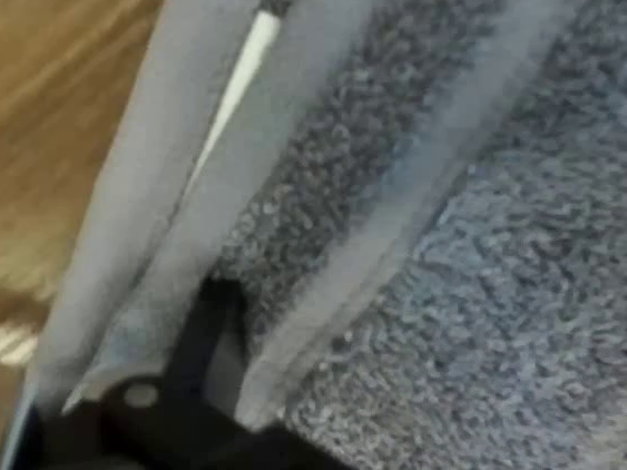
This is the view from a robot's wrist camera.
Operator: Guess how far the spot at pixel x=421, y=238 is from the lens.
A) 15.0 cm
B) 22.4 cm
Robot: A
Operator: camera to the spot at pixel x=196, y=38 distance pls
A) 13.6 cm
B) 6.4 cm
C) 60.8 cm
D) 28.8 cm
Robot: A
Operator: is the spot at pixel x=580, y=128 nearer to camera compared to the spot at pixel x=231, y=441
A) No
B) Yes
Robot: A
Operator: Please determine whether the spot at pixel x=556, y=41 is closer to the camera than the spot at pixel x=369, y=330.
A) No
B) Yes
Robot: B
